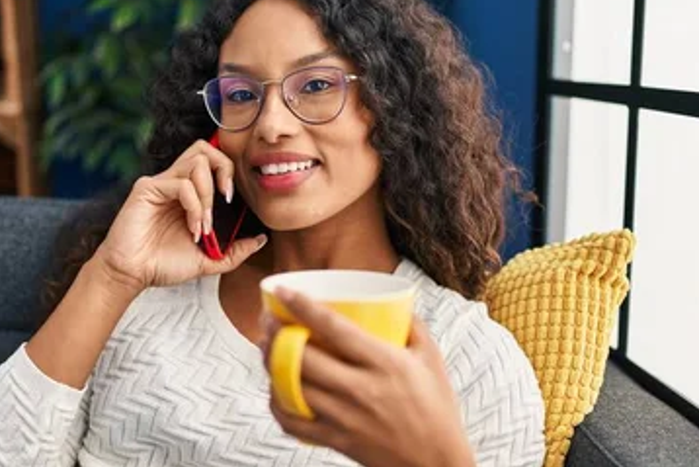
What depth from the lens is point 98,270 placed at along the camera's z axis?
107cm

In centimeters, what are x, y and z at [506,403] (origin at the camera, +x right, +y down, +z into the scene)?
(16, 17, 103)

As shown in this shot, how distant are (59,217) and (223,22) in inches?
17.1

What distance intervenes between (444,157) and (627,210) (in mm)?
469

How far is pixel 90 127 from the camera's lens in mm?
2353

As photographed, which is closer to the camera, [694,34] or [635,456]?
[635,456]

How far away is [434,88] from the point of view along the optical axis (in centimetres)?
122

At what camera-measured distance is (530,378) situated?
1072 mm

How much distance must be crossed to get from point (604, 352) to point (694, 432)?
0.44 ft

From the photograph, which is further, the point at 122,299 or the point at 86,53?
the point at 86,53

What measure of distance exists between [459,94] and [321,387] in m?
0.69

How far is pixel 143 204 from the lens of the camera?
1098 mm

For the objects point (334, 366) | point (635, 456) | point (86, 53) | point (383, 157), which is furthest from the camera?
point (86, 53)

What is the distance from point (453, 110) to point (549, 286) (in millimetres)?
238

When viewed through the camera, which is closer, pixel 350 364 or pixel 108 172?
pixel 350 364

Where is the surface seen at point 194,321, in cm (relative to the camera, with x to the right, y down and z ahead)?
(-17, 10, 114)

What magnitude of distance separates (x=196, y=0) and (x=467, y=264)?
3.93ft

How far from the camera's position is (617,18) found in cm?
168

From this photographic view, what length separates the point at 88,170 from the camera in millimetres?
2700

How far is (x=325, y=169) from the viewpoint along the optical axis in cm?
112

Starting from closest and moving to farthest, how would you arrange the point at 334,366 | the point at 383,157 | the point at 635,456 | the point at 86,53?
1. the point at 334,366
2. the point at 635,456
3. the point at 383,157
4. the point at 86,53

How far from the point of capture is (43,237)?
4.80 feet

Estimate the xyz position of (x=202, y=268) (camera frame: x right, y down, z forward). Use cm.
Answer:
(-16, 4, 113)
